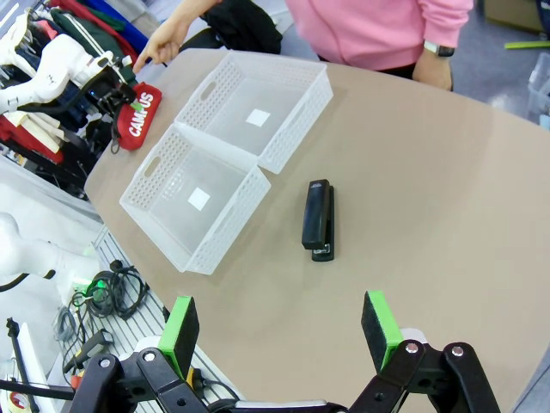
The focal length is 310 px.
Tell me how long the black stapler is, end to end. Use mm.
About 117 mm

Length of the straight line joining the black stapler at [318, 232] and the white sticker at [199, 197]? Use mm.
About 302 mm

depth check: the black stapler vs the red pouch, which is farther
The red pouch

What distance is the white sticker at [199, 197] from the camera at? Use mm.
About 620 mm

